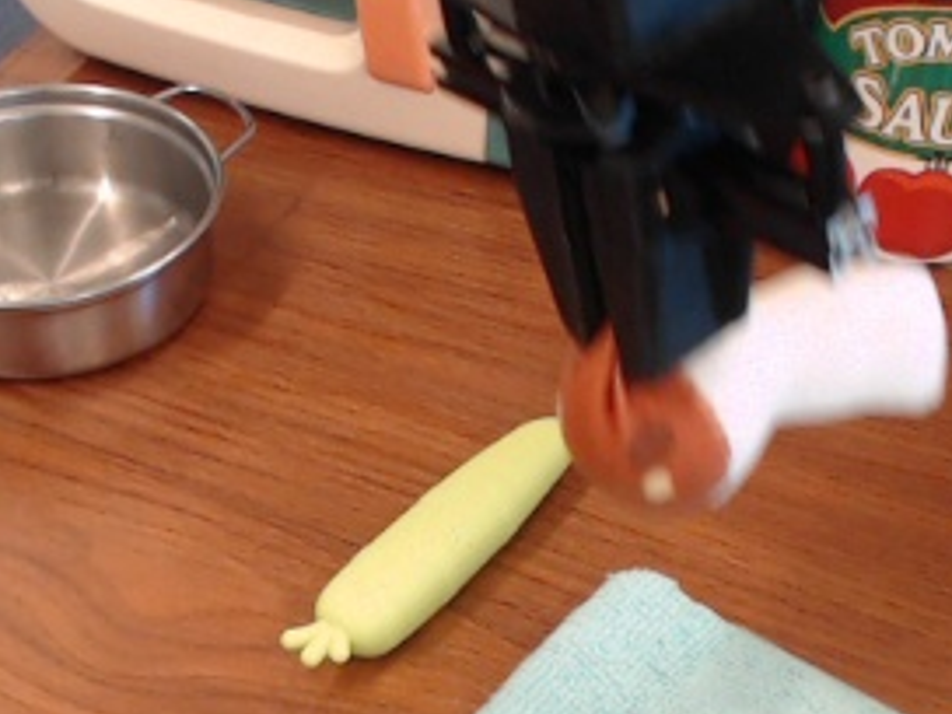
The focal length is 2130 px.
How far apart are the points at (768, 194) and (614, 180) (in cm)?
2.7
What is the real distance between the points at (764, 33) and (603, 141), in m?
0.038
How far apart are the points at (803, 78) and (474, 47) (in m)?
0.082
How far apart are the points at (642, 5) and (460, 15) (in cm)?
6.2
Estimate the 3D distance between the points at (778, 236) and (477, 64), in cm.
7.6
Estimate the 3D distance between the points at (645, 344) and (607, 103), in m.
0.042
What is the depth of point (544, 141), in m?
0.359
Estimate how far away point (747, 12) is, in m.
0.340
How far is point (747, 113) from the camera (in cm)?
32.1
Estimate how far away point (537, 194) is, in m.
0.371
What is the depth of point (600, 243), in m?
0.379
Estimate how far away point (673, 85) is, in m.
0.329
